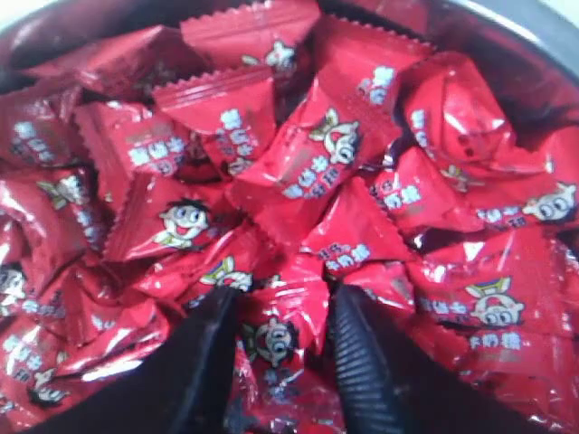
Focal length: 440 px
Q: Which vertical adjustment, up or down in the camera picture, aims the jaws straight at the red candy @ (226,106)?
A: Up.
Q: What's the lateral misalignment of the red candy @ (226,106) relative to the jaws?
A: 1.4 cm left.
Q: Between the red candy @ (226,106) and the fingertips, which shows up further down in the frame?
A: The fingertips.
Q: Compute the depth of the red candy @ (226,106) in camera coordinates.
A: Around 10.8 cm.
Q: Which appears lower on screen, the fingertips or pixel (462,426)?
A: Pixel (462,426).
